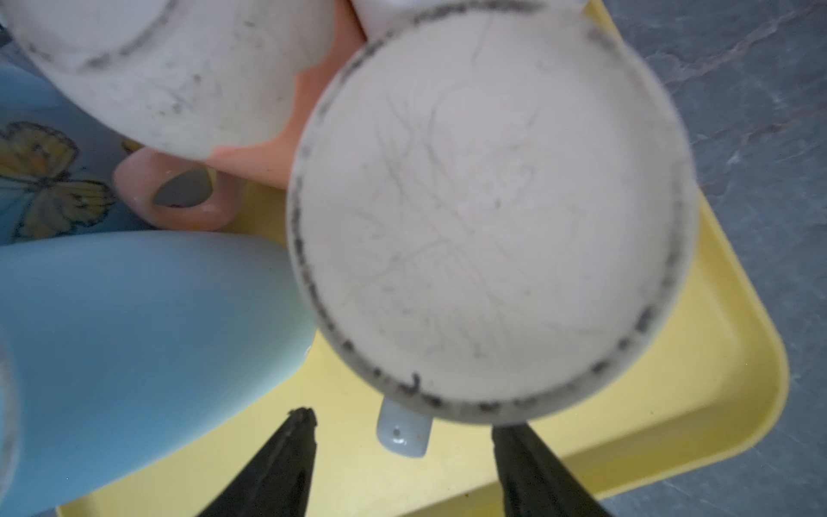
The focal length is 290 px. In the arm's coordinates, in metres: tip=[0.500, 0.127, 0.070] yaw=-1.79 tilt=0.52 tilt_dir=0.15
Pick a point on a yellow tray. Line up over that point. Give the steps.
Yellow tray: pixel (716, 403)
Spot straight below the gripper: (422, 364)
Offset right in the picture ≈ 0.125 m
Offset up in the picture ≈ -0.008 m
Picture right, in the arm's axes = (cos(yaw), sin(yaw)) = (cos(-1.79), sin(-1.79)) = (-0.217, -0.976)
Picture up, in the arm's axes = (-sin(yaw), cos(yaw)) = (0.976, -0.217)
Move = offset right × picture right + offset up × picture up = 0.125 × (-0.217, -0.976) + (-0.008) × (0.976, -0.217) = (-0.035, -0.120) m
Goal = tip + move = (0.500, 0.127) + (-0.035, -0.120) = (0.465, 0.007) m
Distance to move = √((-0.035)² + (-0.120)²) = 0.125 m
Already lined up (within 0.02 m)? 0.125 ≥ 0.02, so no
